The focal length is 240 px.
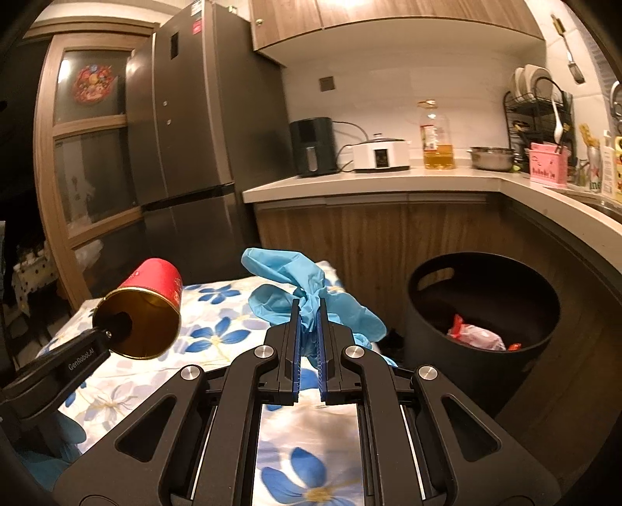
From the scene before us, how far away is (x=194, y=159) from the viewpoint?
32.39 inches

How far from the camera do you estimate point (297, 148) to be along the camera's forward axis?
1.103 m

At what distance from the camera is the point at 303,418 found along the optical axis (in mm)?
195

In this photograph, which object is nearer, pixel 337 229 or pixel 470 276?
pixel 470 276

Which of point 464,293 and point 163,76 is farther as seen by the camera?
point 163,76

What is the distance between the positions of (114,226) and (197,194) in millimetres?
637

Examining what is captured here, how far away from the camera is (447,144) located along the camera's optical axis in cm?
88.1

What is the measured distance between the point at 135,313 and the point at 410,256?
0.829 metres

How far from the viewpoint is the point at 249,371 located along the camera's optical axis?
0.217 ft

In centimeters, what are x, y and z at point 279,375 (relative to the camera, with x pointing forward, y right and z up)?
(7.0, -0.9, -4.2)

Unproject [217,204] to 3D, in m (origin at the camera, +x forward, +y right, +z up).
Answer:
(0.865, -0.352, 0.167)

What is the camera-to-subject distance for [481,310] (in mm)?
322

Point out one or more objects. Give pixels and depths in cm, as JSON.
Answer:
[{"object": "crumpled blue glove", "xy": [303, 284], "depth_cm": 13.7}, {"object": "wooden counter", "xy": [389, 183], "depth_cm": 72.7}, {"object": "dark fridge", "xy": [194, 156], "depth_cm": 81.6}, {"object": "black trash bin", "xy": [486, 308], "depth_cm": 31.4}]

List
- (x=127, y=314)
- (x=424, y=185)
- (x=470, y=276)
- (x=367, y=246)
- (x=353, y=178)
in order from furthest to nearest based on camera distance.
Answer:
1. (x=367, y=246)
2. (x=353, y=178)
3. (x=424, y=185)
4. (x=470, y=276)
5. (x=127, y=314)

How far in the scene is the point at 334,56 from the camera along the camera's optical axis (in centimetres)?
104.6

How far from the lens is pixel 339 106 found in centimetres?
116.7

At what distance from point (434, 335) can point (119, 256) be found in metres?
1.505

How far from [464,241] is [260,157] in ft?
3.082
